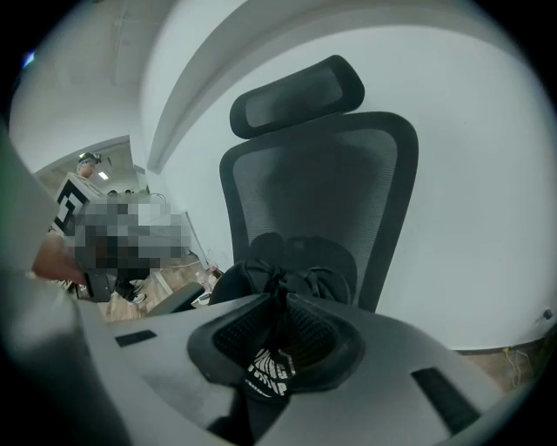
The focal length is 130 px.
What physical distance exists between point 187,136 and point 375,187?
103.3 cm

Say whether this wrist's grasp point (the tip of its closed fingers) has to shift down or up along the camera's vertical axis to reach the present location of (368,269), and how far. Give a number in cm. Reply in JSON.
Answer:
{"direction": "down", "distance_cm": 4.4}

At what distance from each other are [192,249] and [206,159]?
52.10 inches

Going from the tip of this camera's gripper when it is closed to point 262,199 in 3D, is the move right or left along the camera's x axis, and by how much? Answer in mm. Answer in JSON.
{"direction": "left", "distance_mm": 41}

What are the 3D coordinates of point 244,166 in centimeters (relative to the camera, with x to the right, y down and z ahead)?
(-10.6, -17.6, 38.1)

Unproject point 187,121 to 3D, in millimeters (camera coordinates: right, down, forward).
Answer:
(-582, -649, 606)

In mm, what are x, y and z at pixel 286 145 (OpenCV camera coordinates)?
(18, -195, 301)

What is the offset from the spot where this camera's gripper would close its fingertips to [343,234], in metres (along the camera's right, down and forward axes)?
(0.143, -0.030, 0.157)

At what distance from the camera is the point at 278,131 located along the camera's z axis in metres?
0.31

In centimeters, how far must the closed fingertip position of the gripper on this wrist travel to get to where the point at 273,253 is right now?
25.1

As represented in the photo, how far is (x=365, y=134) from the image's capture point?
20.5 cm

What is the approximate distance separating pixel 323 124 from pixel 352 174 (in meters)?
0.13

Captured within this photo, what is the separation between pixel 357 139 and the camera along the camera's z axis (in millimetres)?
217

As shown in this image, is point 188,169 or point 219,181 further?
point 188,169

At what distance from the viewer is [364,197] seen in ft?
0.76

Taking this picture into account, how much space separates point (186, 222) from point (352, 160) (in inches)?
55.92

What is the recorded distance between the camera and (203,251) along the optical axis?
1.30 m

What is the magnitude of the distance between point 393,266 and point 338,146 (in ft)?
1.08

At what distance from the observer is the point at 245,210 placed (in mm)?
409

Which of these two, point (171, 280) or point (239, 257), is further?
point (171, 280)

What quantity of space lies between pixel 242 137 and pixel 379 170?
0.38 m

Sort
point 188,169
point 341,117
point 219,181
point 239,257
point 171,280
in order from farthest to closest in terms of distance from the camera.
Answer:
1. point 171,280
2. point 188,169
3. point 219,181
4. point 239,257
5. point 341,117

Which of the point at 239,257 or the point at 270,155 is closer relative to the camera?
the point at 270,155

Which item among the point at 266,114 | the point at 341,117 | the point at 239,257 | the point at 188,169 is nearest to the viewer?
the point at 341,117

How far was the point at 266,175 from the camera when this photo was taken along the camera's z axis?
0.35m

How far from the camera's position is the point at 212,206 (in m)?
0.78

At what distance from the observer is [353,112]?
21.2 centimetres
